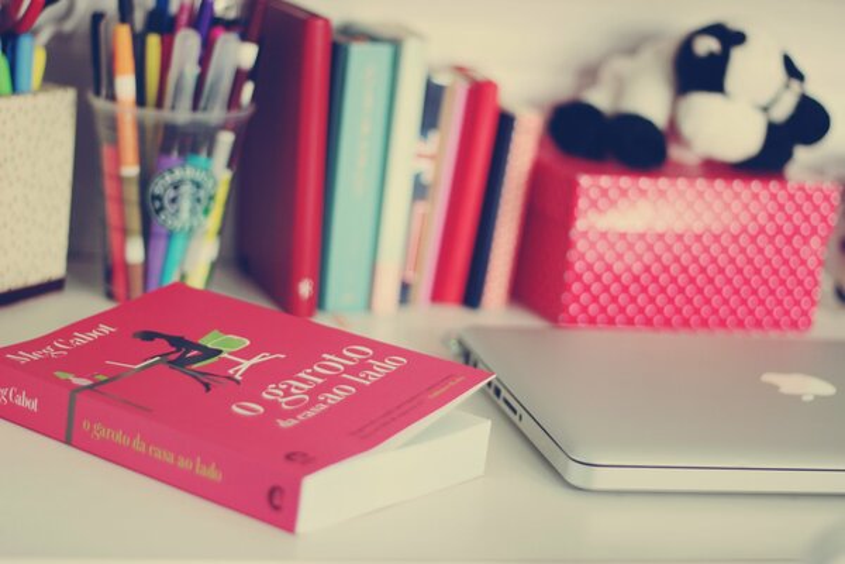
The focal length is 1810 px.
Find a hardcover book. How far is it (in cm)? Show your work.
Location: (399, 160)
Edges: (385, 312), (407, 30)
Size in pixels = sqrt((407 - 385)**2 + (312 - 30)**2) = 283 px
Physical size ~ 19.2 cm
Depth = focal length * physical size / size in pixels = 1810 * 19.2 / 283 = 122.8 cm
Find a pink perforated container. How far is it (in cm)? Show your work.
Location: (672, 247)
Edges: (523, 238), (824, 253)
Size in pixels = sqrt((824 - 523)**2 + (253 - 238)**2) = 301 px
Physical size ~ 21.1 cm
Depth = focal length * physical size / size in pixels = 1810 * 21.1 / 301 = 126.9 cm
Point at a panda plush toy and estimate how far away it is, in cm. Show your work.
Location: (695, 105)
Edges: (551, 116), (813, 99)
Size in pixels = sqrt((813 - 551)**2 + (116 - 99)**2) = 263 px
Physical size ~ 18.7 cm
Depth = focal length * physical size / size in pixels = 1810 * 18.7 / 263 = 128.7 cm
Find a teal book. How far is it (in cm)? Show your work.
Location: (354, 169)
Edges: (342, 310), (362, 37)
Size in pixels = sqrt((362 - 342)**2 + (310 - 37)**2) = 274 px
Physical size ~ 18.5 cm
Depth = focal length * physical size / size in pixels = 1810 * 18.5 / 274 = 122.2 cm
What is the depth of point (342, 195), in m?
1.224
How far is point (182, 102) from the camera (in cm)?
116.2
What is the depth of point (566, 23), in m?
1.371
